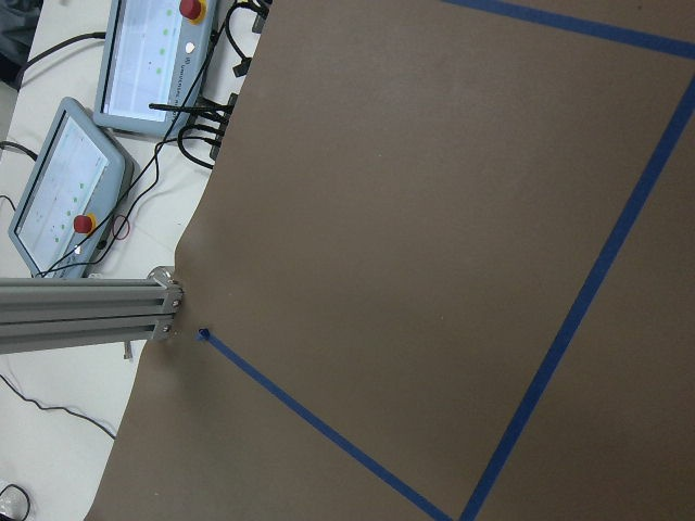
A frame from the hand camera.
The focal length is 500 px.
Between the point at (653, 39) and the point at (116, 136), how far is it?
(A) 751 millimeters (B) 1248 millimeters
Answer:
(A)
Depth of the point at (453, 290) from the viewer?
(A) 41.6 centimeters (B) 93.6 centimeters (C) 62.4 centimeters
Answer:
(A)
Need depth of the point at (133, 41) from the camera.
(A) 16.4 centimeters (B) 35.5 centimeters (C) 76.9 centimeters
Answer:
(C)
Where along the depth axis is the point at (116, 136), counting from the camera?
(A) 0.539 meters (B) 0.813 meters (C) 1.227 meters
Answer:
(B)
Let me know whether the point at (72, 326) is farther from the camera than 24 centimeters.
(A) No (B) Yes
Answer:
(B)
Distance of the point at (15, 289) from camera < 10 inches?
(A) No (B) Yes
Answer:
(A)
